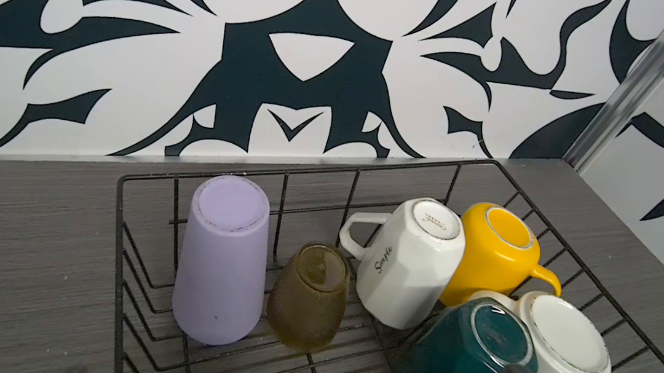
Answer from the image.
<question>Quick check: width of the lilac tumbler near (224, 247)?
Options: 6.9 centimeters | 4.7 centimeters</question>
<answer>6.9 centimeters</answer>
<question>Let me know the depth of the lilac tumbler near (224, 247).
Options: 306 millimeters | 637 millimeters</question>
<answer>306 millimeters</answer>
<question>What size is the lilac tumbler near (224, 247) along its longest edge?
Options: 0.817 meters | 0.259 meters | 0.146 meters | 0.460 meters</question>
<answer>0.146 meters</answer>
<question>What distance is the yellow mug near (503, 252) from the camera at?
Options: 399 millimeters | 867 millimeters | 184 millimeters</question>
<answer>399 millimeters</answer>
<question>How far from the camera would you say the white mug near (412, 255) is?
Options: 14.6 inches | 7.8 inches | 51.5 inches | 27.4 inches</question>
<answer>14.6 inches</answer>
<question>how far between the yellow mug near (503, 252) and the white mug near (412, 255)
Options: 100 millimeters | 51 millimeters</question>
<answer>100 millimeters</answer>
